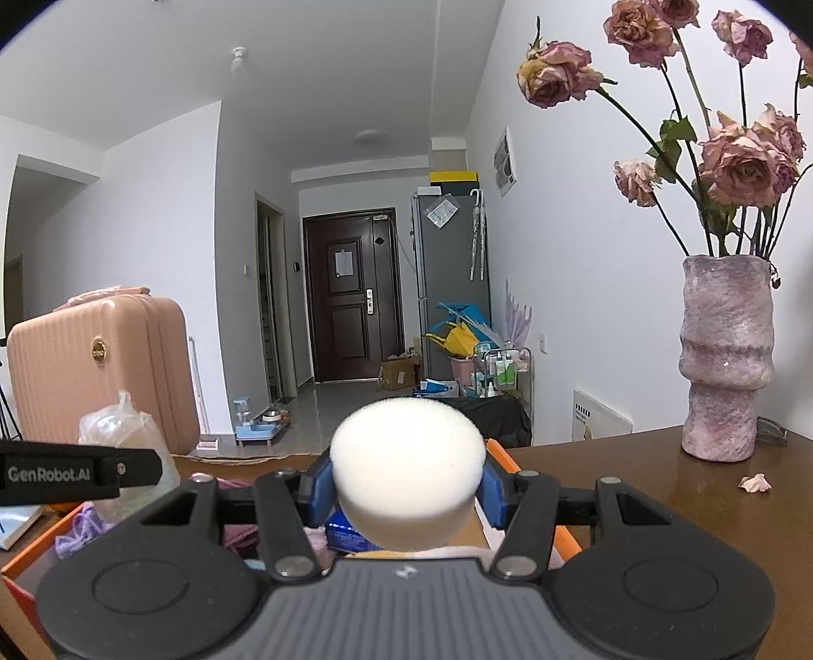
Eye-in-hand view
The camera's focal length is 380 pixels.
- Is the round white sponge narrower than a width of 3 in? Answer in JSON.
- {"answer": true}
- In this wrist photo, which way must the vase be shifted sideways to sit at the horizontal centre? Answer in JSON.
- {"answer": "left"}
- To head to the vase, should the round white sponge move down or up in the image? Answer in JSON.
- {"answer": "up"}
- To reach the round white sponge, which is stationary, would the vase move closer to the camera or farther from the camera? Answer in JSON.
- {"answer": "closer"}
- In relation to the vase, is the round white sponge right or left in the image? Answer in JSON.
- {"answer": "left"}
